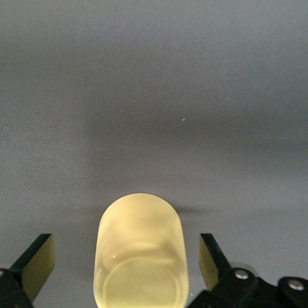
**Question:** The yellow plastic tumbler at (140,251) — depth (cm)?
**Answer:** Roughly 13.9 cm.

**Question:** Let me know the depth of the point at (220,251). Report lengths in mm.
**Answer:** It's roughly 127 mm from the lens.

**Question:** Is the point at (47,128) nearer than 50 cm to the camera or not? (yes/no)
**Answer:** yes

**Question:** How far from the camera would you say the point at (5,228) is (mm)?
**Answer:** That's 215 mm.

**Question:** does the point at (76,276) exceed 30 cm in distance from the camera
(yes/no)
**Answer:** no

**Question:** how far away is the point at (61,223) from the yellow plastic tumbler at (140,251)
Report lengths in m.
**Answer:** roughly 0.110 m

